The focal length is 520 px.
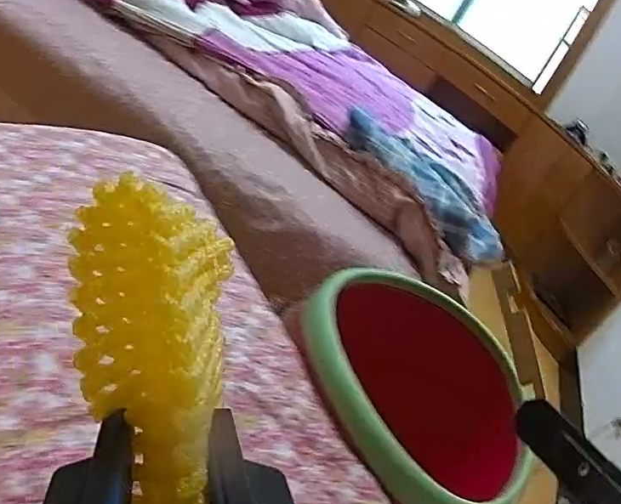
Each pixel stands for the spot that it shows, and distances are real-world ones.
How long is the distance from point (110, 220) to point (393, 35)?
3.182 metres

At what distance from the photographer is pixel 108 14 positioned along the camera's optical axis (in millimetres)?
1156

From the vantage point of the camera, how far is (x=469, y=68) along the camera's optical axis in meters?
2.851

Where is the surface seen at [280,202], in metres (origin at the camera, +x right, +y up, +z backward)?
(-0.046, 0.077, -0.823)

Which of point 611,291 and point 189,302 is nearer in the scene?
point 189,302

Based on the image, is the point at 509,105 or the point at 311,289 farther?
the point at 509,105

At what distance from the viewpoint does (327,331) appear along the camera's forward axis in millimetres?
363

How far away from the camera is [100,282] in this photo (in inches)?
3.67

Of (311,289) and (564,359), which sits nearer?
(311,289)

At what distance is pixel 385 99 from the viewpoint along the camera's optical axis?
1.661m

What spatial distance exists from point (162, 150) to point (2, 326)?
11.28 inches

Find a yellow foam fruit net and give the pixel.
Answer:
(152, 322)

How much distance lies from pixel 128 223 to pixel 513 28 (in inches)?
144.72

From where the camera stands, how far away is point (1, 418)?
0.205 meters

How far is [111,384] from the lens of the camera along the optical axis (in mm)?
89

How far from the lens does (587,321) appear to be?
2.290 m

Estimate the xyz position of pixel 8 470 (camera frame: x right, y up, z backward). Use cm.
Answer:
(-13.0, -9.8, -18.9)

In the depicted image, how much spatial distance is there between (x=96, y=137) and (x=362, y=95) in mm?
1163
